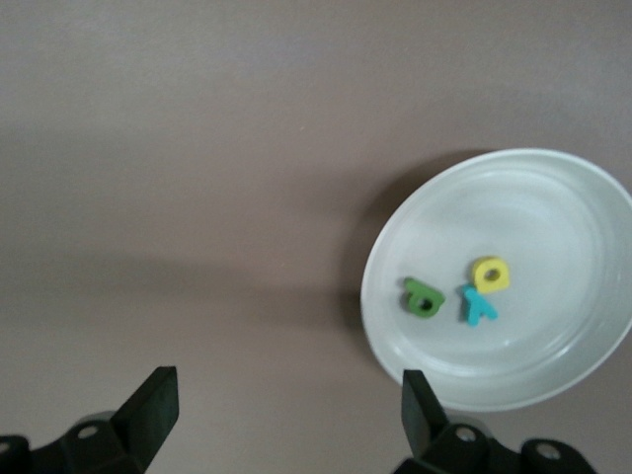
distance from camera to the spot at pixel (411, 58), in centimetres?
Answer:
24.0 centimeters.
which of the spot at pixel (522, 109) and the spot at pixel (257, 340) does the camera see from farther away
Answer:
The spot at pixel (257, 340).
How far back from the lens is the spot at pixel (342, 185), in centimetres?
Answer:
26.4 centimeters.
what's the real distance the spot at pixel (342, 185) to the spot at pixel (411, 58)
(Unit: centimetres)
Answer:
9.1 centimeters.
Check whether the spot at pixel (377, 159) lies at a greater depth than the spot at pixel (466, 340).
Answer:
No.
Estimate the real-world distance between the spot at pixel (522, 109) and the spot at pixel (377, 159). (Unit: centimetres)
Answer:
10.0 centimeters.
Is it more than 10 centimeters from the camera to the spot at pixel (273, 242)?
Answer:
Yes.
